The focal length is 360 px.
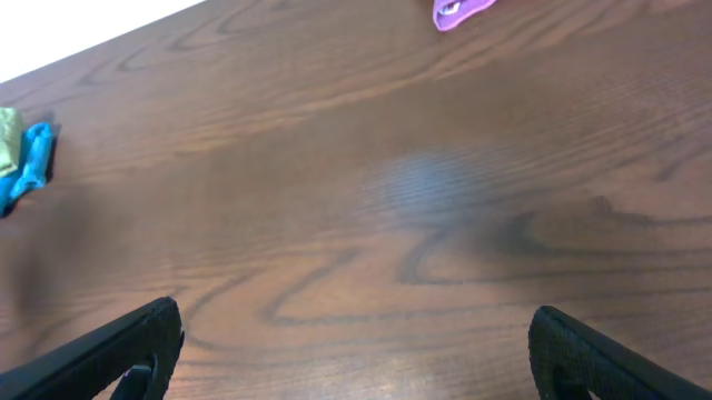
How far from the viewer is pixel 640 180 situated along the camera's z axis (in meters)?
0.297

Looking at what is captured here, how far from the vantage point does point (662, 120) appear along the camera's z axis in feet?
1.026

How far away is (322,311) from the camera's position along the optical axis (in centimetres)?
33.0

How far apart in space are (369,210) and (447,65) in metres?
0.195

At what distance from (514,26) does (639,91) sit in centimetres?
14.8

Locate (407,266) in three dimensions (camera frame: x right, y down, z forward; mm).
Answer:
(49, 61, 324)

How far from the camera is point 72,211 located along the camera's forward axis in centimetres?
49.7

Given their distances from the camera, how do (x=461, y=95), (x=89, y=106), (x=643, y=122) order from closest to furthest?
(x=643, y=122), (x=461, y=95), (x=89, y=106)

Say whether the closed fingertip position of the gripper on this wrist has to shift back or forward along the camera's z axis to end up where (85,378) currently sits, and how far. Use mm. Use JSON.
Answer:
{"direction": "back", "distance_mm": 28}

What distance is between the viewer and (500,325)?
28.2 centimetres

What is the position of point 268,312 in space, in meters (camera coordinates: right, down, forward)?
(-0.081, 0.110, 0.345)

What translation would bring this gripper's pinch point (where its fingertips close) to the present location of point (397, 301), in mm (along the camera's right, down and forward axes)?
(39, 55, 219)

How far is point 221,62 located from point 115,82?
0.219 metres

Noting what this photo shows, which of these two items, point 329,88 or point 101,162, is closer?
point 329,88

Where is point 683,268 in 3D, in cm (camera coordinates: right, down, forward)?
(24.3, 5.1, 26.3)

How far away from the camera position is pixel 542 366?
85 millimetres

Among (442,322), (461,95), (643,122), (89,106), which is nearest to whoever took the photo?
(442,322)

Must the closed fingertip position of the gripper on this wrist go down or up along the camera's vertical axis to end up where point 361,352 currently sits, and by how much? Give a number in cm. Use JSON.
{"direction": "down", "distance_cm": 9.6}

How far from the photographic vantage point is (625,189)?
0.298 m

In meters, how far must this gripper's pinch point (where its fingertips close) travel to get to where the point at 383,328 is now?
0.228

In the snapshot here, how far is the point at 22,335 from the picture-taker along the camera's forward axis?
16.83 inches

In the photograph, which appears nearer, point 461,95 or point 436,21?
point 461,95

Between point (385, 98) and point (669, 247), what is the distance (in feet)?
0.959

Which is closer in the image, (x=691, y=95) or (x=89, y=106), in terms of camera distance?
(x=691, y=95)

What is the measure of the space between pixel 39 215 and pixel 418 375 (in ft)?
1.863

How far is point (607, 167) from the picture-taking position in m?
0.310

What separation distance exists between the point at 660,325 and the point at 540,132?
0.181 metres
